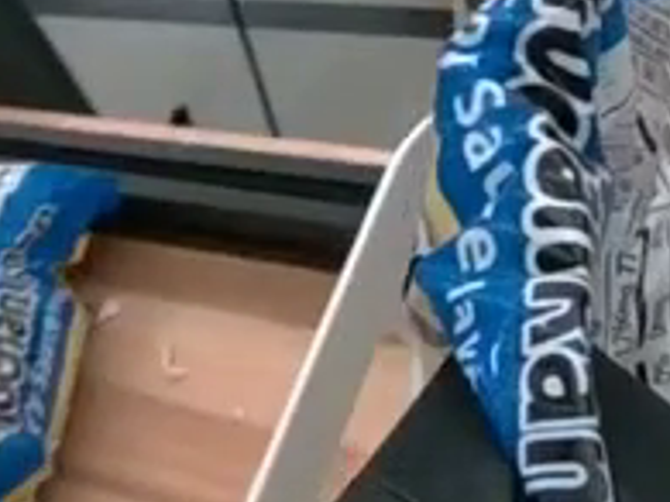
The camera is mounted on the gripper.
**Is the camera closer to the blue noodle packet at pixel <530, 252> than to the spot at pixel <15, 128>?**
yep

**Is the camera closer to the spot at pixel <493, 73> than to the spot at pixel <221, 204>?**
yep

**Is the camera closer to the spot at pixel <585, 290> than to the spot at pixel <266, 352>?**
yep

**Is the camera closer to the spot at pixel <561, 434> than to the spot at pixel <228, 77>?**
yep

